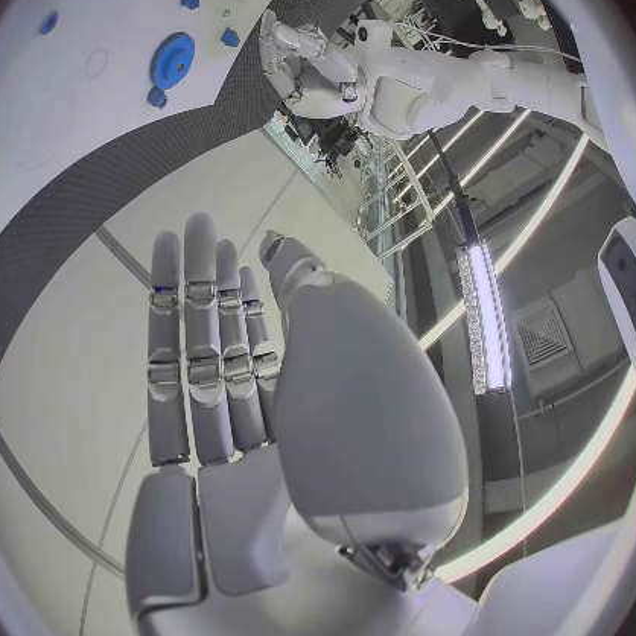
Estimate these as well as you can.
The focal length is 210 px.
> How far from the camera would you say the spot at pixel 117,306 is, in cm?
74.5 centimetres
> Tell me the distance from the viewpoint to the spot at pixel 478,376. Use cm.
46.2 centimetres
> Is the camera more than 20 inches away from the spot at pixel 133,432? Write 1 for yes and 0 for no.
1
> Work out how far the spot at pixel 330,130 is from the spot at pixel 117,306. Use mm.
1945 millimetres
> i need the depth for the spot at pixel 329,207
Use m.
1.291 metres
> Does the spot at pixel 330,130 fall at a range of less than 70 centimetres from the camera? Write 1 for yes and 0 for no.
0
